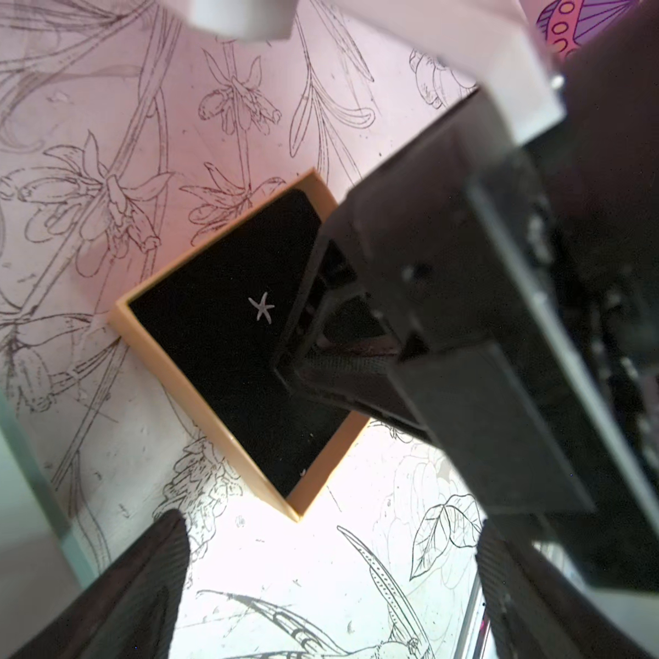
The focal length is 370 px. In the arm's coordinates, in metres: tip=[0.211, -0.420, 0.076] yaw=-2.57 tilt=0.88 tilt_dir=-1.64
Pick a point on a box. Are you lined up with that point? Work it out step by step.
Box: at (201, 321)
Where the gripper would land, going straight down: (239, 488)
Offset right in the image ≈ -0.026 m
Offset up in the image ≈ 0.056 m
Image right, in the arm's axes = (cos(yaw), sin(yaw)) = (cos(-2.57), sin(-2.57)) = (-0.841, -0.541)
Image up, in the arm's axes = (-sin(yaw), cos(yaw)) = (0.541, -0.841)
Move = offset right × image right + offset up × image up = -0.026 × (-0.841, -0.541) + 0.056 × (0.541, -0.841) = (0.052, -0.033) m
Target = tip + move = (0.211, -0.420) + (0.052, -0.033) = (0.263, -0.453) m
Distance to move = √(0.052² + (-0.033)²) = 0.062 m
Lined up (within 0.02 m)? 0.062 ≥ 0.02, so no
